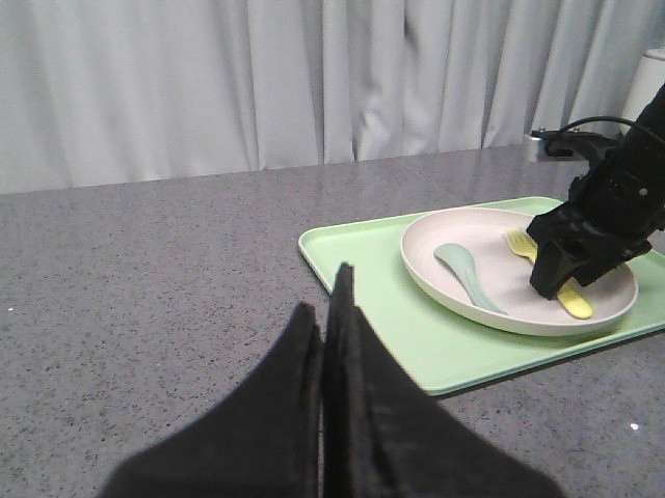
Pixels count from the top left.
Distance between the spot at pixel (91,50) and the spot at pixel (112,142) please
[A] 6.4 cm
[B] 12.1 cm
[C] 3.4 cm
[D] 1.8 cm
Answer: [B] 12.1 cm
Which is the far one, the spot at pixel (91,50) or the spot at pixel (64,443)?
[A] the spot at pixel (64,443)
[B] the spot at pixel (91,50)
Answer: [B] the spot at pixel (91,50)
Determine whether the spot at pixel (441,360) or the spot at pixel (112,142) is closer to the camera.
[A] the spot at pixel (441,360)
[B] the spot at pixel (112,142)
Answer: [A] the spot at pixel (441,360)
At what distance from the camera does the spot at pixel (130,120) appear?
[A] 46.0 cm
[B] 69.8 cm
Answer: [B] 69.8 cm
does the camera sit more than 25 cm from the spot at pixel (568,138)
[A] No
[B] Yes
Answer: [B] Yes
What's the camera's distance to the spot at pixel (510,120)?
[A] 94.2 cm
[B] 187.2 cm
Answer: [A] 94.2 cm
